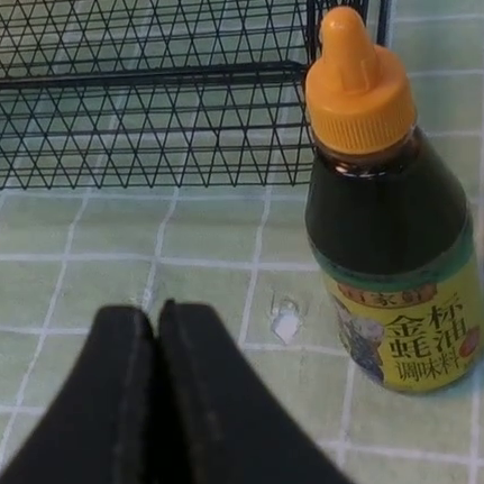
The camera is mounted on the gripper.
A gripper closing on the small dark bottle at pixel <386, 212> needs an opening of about 0.05 meters.
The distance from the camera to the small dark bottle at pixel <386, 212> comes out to 0.32 meters.
